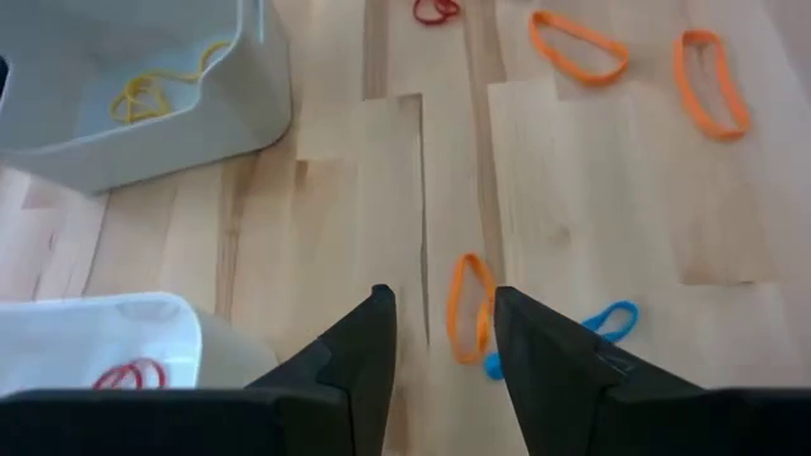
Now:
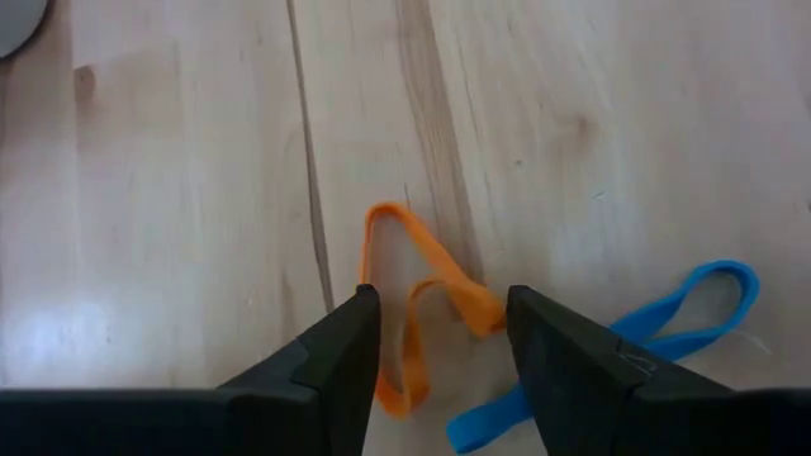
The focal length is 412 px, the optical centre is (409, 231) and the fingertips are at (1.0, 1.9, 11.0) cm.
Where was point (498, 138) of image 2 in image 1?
[523, 232]
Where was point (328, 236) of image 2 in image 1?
[430, 270]
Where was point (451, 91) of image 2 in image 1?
[501, 204]
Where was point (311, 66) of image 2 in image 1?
[429, 180]
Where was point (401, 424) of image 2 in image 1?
[463, 369]
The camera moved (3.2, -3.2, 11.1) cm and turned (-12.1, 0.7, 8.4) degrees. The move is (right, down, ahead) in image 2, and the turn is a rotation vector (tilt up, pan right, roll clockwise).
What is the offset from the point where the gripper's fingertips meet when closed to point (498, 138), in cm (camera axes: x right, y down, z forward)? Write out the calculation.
Same point in image 1: (523, 232)
Lens distortion: small
Corrected for the turn = (523, 232) rotated by (12.1, -0.7, -8.4) degrees = (513, 127)
Parallax in x = 513 − 498 = 15 px
Pixels from centre = 513 − 409 = 104 px
Depth = (focal length × move right − pixels from centre × move ahead) ÷ parallax = (412 × 3.2 − 104 × 11.1) ÷ 15 = (1318.4 − 1154.4) ÷ 15 = 164 ÷ 15 = 10.9 cm
Right of the camera = (x − centre x) × depth ÷ focal length = (498 − 409) × 10.9 ÷ 412 = 2.4 cm
Down from the camera = (y − centre y) × depth ÷ focal length = (138 − 231) × 10.9 ÷ 412 = -2.5 cm
From the fingertips = (right, down, depth) − fingertips = (2.4, -2.5, 10.9) − (1.0, 1.9, 11.0) = (1.4, -4.4, -0.1) cm
Between the fingers? no
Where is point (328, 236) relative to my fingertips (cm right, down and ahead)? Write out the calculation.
Same point in image 1: (430, 270)
Lens distortion: small
Corrected for the turn = (430, 270) rotated by (12.1, -0.7, -8.4) degrees = (424, 180)
Parallax in x = 424 − 328 = 96 px
Pixels from centre = 424 − 409 = 15 px
Depth = (focal length × move right − pixels from centre × move ahead) ÷ parallax = (412 × 3.2 − 15 × 11.1) ÷ 96 = (1318.4 − 166.5) ÷ 96 = 1151.9 ÷ 96 = 12.0 cm
Right of the camera = (x − centre x) × depth ÷ focal length = (328 − 409) × 12.0 ÷ 412 = -2.4 cm
Down from the camera = (y − centre y) × depth ÷ focal length = (236 − 231) × 12.0 ÷ 412 = 0.1 cm
From the fingertips = (right, down, depth) − fingertips = (-2.4, 0.1, 12.0) − (1.0, 1.9, 11.0) = (-3.4, -1.8, 1.0) cm
Between the fingers? no
